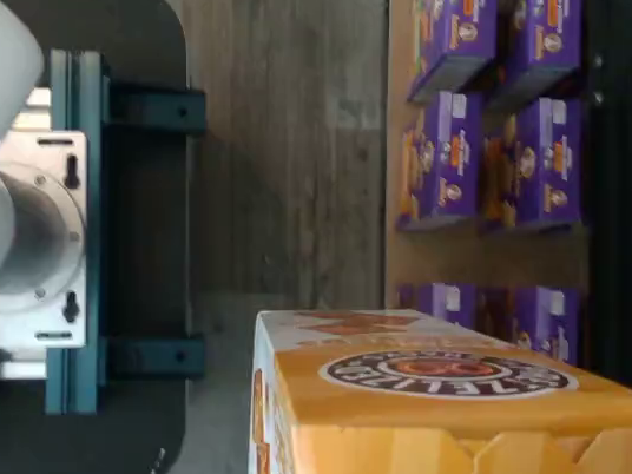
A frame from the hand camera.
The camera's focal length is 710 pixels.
### what depth is the point at (x=155, y=210) at
Report lengths in cm.
~70.7 cm

### How much extra depth does the point at (x=205, y=315) have over the point at (x=598, y=338)? Report lengths in cm.
~63.1 cm

### distance from camera to the point at (x=342, y=303)? Report lengths in cm.
~104.3 cm

### What's the as-the-crow-flies distance from the point at (x=208, y=70) to the point at (x=205, y=315)? Report lengths in cm.
~36.0 cm

### From the camera, how far is the point at (x=560, y=184)? Report lengths in cm.
~80.6 cm

### At what distance from the camera does the point at (x=208, y=70) appear? Report lengths in cm.
~105.3 cm

### Quick one: depth of the point at (x=357, y=159)? Report lengths in cm.
~106.5 cm

